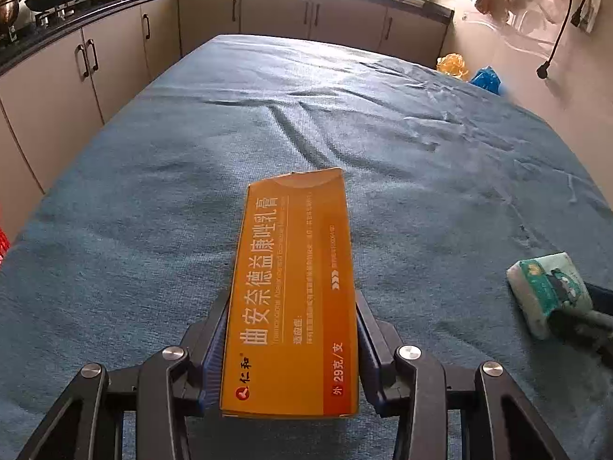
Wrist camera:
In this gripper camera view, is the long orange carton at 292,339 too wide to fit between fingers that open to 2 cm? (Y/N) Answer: Y
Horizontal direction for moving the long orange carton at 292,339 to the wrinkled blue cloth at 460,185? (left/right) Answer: right
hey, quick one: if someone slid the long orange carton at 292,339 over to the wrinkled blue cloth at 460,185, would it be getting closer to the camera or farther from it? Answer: farther
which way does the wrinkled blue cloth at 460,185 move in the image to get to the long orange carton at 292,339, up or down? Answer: down
